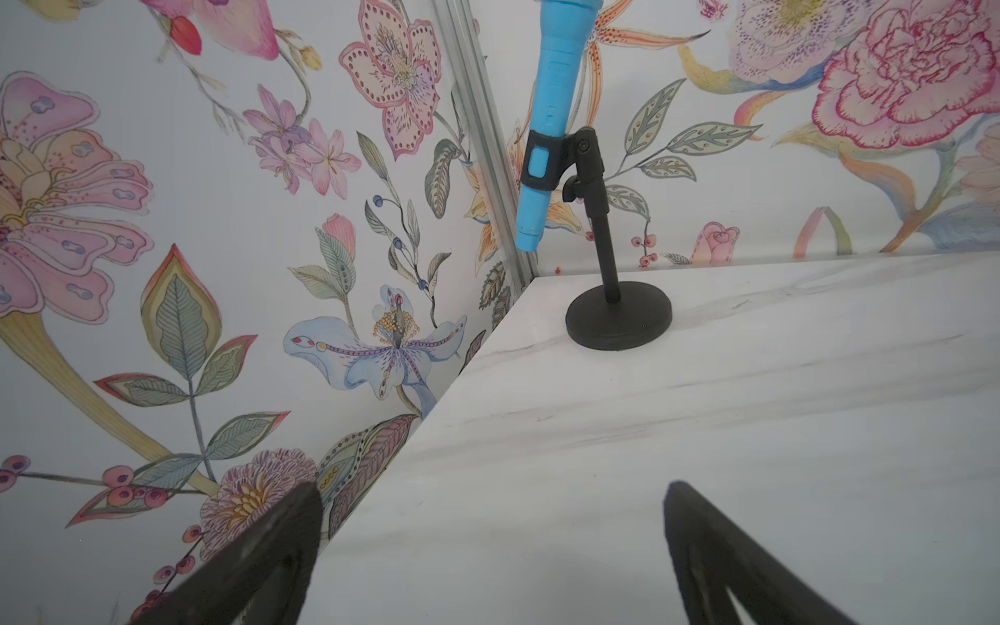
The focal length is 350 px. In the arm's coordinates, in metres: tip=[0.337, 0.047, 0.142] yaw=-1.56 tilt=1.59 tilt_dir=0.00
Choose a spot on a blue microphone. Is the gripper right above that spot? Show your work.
Blue microphone: at (546, 124)
Spot straight below the gripper: below the picture
Offset right in the picture: about 0.067 m
Offset up in the picture: about 0.276 m
Picture right, in the arm's axes = (cos(yaw), sin(yaw)) = (cos(-1.56), sin(-1.56)) = (0.011, -1.000)
Picture up, in the arm's axes = (-sin(yaw), cos(yaw)) = (1.000, 0.011)
Move = offset right * picture right + offset up * picture up = 0.067 * (0.011, -1.000) + 0.276 * (1.000, 0.011) = (0.277, -0.064) m
Target = tip + move = (0.337, 0.047) + (0.277, -0.064) = (0.614, -0.017) m
Distance to move = sqrt(0.277^2 + (-0.064)^2) = 0.284 m
Lined up (within 0.02 m)? 0.284 >= 0.02, so no
